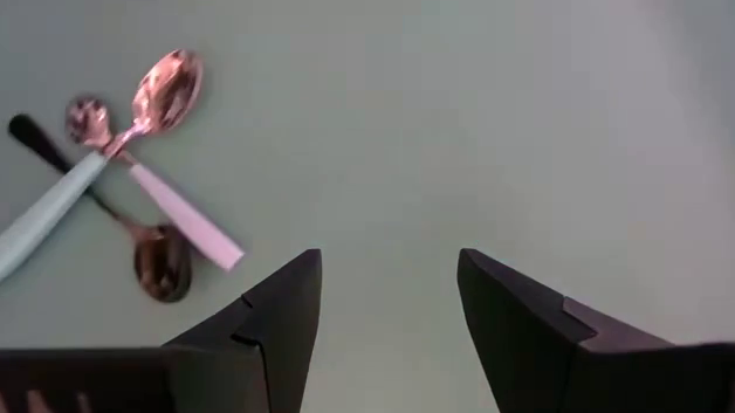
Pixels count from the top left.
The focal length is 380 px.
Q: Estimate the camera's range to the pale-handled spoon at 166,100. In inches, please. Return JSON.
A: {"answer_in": 8.7}
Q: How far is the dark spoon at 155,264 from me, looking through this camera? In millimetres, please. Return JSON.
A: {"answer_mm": 212}
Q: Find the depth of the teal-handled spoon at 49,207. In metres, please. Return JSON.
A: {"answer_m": 0.219}
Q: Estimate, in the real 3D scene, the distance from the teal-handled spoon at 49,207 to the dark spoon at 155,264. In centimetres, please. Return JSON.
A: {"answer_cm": 7.4}
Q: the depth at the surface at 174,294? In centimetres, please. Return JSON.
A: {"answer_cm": 20.8}
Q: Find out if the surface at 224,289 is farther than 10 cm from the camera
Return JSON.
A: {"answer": true}
